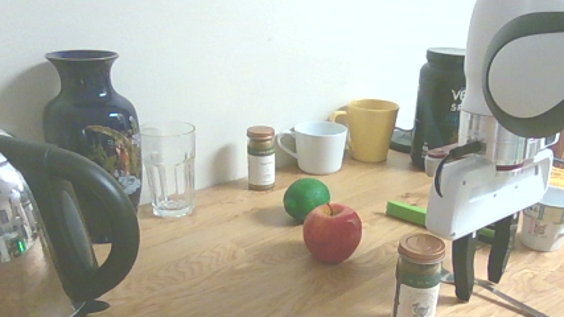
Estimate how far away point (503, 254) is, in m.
0.651
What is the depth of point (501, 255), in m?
0.655
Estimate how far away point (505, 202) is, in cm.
59.5
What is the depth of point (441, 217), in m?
0.540
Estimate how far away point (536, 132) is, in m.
0.431
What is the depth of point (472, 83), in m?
0.546
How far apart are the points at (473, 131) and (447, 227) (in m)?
0.108
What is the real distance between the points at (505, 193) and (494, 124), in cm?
9.3
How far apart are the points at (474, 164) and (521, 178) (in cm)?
9.9
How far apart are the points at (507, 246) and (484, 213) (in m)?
0.098
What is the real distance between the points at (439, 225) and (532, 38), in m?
0.212
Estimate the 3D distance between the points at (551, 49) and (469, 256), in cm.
26.6
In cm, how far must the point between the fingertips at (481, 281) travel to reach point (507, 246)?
5.5
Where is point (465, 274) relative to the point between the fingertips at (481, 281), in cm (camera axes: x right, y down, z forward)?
-3.1, -1.5, -4.3
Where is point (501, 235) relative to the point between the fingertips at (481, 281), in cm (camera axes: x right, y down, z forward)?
2.5, -5.8, 0.0
